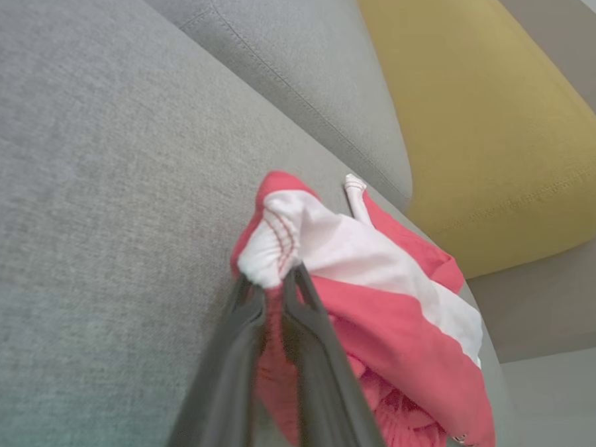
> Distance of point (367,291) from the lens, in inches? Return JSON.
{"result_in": 5}
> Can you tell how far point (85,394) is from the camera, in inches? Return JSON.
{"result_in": 3}
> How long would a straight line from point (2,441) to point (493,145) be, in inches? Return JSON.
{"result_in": 31}
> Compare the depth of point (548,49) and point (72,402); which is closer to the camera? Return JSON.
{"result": "point (72,402)"}
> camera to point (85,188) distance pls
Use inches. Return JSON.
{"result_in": 4}
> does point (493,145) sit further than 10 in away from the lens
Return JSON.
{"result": true}
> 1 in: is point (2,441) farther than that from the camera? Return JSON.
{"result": true}
